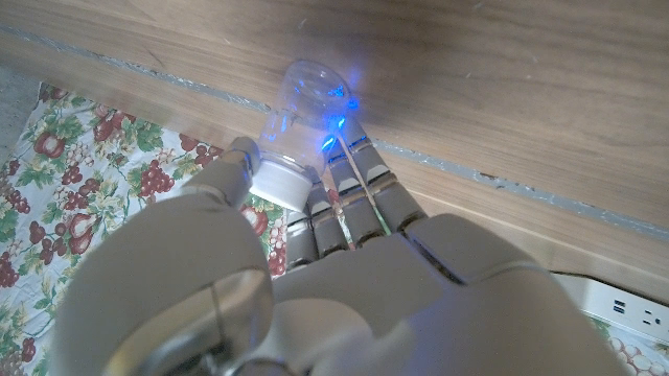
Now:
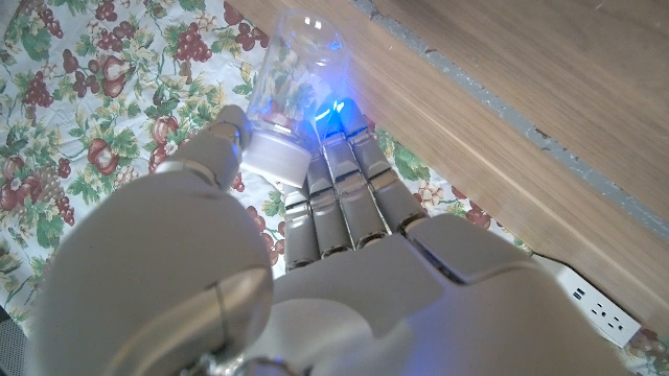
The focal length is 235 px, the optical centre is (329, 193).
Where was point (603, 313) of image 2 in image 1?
[657, 320]
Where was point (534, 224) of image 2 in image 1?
[533, 247]
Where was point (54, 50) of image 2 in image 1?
[22, 226]
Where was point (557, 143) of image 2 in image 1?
[507, 180]
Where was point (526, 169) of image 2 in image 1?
[494, 205]
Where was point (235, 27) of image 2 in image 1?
[193, 151]
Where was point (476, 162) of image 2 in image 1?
[446, 207]
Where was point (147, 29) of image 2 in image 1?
[111, 179]
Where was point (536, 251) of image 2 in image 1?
[552, 269]
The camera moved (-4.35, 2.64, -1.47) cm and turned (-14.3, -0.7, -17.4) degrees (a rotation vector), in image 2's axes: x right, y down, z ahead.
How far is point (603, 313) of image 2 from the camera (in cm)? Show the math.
Same point in image 1: (657, 320)
Lens distortion: small, but non-square pixels can throw off triangulation
Depth ≈ 37.7 cm
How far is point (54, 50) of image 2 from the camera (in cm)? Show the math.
Same point in image 1: (22, 226)
Lens distortion: small, but non-square pixels can throw off triangulation
Depth ≈ 56.3 cm
